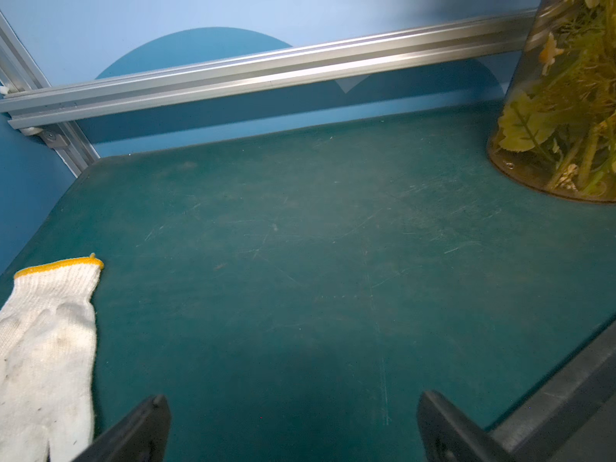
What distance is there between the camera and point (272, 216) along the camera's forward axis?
0.248 meters

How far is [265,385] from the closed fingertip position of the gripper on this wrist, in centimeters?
7.0

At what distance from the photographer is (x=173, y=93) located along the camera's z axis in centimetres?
32.0

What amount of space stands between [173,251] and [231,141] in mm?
180

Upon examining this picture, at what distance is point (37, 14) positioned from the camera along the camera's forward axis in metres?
0.292

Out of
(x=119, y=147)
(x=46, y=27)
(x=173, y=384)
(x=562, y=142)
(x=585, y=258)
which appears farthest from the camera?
(x=119, y=147)

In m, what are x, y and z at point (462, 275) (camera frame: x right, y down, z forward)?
(0.112, 0.031, 0.193)

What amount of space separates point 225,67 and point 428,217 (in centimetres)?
27.4

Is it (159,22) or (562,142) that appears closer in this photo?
(562,142)

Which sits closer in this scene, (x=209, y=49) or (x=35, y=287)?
(x=35, y=287)

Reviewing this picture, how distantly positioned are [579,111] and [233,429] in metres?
0.313

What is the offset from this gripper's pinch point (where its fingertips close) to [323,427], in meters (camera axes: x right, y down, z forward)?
(0.013, 0.044, 0.043)

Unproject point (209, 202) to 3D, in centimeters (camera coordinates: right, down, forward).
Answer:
(-10.5, -2.7, 26.9)

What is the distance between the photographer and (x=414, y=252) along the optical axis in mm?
209

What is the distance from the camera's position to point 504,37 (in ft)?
1.022

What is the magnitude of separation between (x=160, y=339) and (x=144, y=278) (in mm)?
60

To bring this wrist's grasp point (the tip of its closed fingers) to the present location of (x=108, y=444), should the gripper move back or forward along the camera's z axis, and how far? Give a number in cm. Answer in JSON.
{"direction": "back", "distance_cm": 3.0}

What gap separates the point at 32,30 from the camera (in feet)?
0.981

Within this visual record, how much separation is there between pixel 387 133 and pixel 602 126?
17.7 cm

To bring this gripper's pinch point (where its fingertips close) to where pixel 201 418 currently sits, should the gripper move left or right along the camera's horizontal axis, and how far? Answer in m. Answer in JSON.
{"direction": "left", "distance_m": 0.056}

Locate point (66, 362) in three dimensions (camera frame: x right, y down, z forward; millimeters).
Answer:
(-161, 82, 159)

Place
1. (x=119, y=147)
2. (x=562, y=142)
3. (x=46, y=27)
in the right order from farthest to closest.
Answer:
(x=119, y=147), (x=46, y=27), (x=562, y=142)

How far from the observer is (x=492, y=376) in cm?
14.8

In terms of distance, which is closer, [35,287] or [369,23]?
[35,287]

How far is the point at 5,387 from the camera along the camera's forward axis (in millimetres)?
151

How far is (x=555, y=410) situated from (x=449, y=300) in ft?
0.224

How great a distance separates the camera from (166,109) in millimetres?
358
